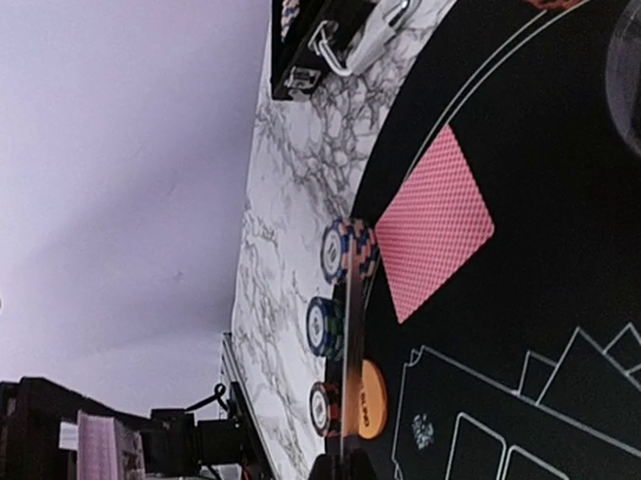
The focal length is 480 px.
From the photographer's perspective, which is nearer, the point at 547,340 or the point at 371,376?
the point at 547,340

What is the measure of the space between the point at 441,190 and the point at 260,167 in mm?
383

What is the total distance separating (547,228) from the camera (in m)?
0.158

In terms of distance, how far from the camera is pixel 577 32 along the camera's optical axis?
0.141 metres

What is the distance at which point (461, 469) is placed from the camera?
0.193 metres

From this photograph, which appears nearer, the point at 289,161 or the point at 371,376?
the point at 371,376

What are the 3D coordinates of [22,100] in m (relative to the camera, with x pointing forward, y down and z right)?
(0.554, -0.188, -0.411)

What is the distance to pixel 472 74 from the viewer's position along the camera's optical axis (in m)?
0.200

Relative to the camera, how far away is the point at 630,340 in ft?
0.400

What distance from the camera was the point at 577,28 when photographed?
0.141 meters

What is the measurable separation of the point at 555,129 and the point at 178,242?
0.629 m

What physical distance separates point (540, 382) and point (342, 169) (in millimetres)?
222

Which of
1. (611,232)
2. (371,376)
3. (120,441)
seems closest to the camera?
(611,232)

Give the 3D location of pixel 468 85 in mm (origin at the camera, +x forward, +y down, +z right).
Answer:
(203, -70, 67)

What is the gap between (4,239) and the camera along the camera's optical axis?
62.1 cm

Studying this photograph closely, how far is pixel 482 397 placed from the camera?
7.33 inches

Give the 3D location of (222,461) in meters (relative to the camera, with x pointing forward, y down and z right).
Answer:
(0.559, 0.281, -0.126)

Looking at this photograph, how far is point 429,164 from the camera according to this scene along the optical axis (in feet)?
0.759

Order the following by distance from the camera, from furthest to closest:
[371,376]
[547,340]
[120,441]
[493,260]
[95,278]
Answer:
1. [95,278]
2. [371,376]
3. [120,441]
4. [493,260]
5. [547,340]

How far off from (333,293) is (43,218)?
0.518 metres

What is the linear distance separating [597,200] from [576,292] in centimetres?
3.1

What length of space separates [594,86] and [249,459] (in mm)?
557

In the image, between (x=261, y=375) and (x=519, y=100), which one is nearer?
(x=519, y=100)
